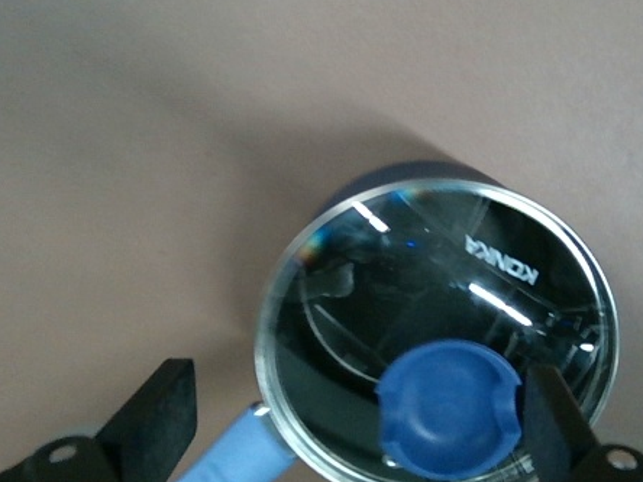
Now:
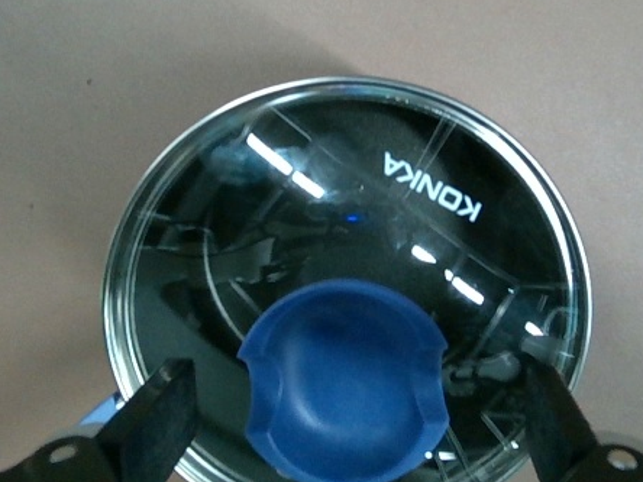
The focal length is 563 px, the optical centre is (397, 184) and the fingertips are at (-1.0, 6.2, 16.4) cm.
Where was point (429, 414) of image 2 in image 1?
[506, 427]
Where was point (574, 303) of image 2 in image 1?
[604, 322]
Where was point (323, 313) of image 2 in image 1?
[431, 363]
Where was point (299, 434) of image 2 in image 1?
[415, 443]
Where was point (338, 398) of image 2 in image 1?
[442, 418]
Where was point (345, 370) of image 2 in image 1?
[446, 400]
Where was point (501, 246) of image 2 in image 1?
[545, 284]
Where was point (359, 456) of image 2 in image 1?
[458, 456]
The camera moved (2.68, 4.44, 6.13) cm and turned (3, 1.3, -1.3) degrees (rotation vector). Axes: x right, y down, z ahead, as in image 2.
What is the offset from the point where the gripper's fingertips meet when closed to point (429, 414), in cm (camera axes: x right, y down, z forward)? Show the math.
Match in image 1: (506, 427)
Lens distortion: small
With the camera's turn undone = (506, 427) rotated by (-3, -1.3, 1.3) degrees = (489, 464)
Disparity in x = 489 − 429 = 60 px
Pixels from centre = 489 − 397 = 92 px
Depth = (focal length × move right − pixels from centre × move ahead) / disparity = (563 × 2.68 − 92 × 6.13) / 60 = (1508.84 − 563.96) / 60 = 944.88 / 60 = 15.7 cm
Right of the camera = (x − centre x) × depth / focal length = (429 − 397) × 15.7 / 563 = 0.9 cm
Down from the camera = (y − centre y) × depth / focal length = (414 − 184) × 15.7 / 563 = 6.4 cm
Offset = (right, down, depth) − fingertips = (0.9, 6.4, 15.7) − (-1.0, 6.2, 16.4) = (1.9, 0.2, -0.7) cm
Between the fingers? yes
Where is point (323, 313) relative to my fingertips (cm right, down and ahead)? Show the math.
Match in image 1: (431, 363)
Lens distortion: small
With the camera's turn undone = (431, 363) rotated by (-3, -1.3, 1.3) degrees = (414, 396)
Disparity in x = 414 − 323 = 91 px
Pixels from centre = 414 − 397 = 17 px
Depth = (focal length × move right − pixels from centre × move ahead) / disparity = (563 × 2.68 − 17 × 6.13) / 91 = (1508.84 − 104.21) / 91 = 1404.63 / 91 = 15.4 cm
Right of the camera = (x − centre x) × depth / focal length = (323 − 397) × 15.4 / 563 = -2.0 cm
Down from the camera = (y − centre y) × depth / focal length = (313 − 184) × 15.4 / 563 = 3.5 cm
Offset = (right, down, depth) − fingertips = (-2.0, 3.5, 15.4) − (-1.0, 6.2, 16.4) = (-1.0, -2.7, -1.0) cm
Between the fingers? no
